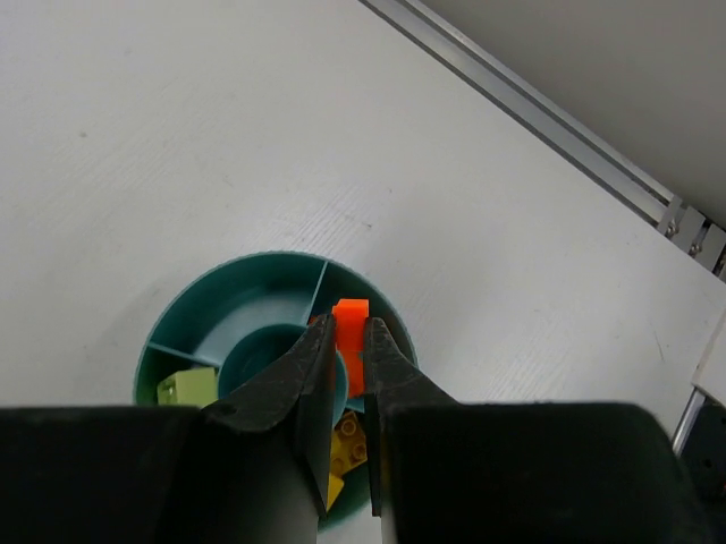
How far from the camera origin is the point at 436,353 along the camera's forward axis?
349 mm

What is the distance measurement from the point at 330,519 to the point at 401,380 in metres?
0.173

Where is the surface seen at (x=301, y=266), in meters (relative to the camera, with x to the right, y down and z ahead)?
(-0.039, -0.007, 0.267)

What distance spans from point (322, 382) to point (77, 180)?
321 millimetres

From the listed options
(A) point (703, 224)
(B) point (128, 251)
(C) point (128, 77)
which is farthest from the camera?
(A) point (703, 224)

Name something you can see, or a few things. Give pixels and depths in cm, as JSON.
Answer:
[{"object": "red-orange lego", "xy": [351, 308], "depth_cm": 14.7}, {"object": "light green lego", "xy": [187, 388], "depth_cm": 21.7}, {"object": "round teal bowl", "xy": [233, 280], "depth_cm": 26.7}]

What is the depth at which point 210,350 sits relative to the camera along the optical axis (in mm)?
297

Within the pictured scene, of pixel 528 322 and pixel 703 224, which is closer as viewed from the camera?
pixel 528 322

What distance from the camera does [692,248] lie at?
17.21 inches

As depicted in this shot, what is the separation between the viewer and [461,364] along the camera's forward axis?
0.350 metres

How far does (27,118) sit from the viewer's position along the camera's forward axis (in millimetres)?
337

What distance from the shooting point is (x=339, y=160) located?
0.375 metres

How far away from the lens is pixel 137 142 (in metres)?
0.348

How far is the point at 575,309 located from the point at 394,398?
1.136 ft

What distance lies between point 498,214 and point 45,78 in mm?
385

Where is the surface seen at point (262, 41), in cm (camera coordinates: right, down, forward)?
(-9.2, -21.0, 39.0)

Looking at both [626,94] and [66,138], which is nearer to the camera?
[66,138]

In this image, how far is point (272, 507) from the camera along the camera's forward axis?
63 millimetres
